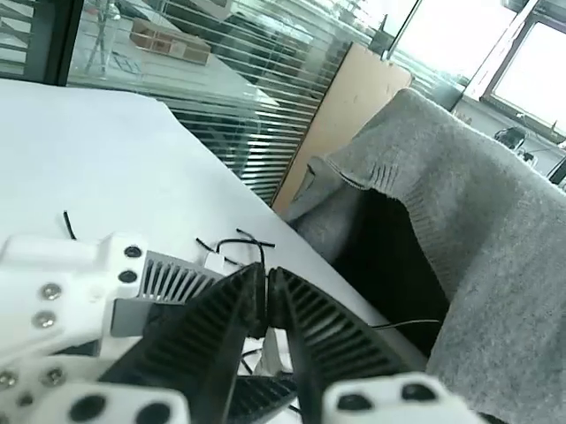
The camera sees the spot at pixel <262, 58> at a depth of 107 centimetres.
When the spot at pixel <90, 401> and the spot at pixel <30, 81> are compared by camera distance, the farther is the spot at pixel <30, 81>.
Measured from the camera, the farther of the spot at pixel <309, 291> and the spot at pixel <530, 255> is the spot at pixel <530, 255>.
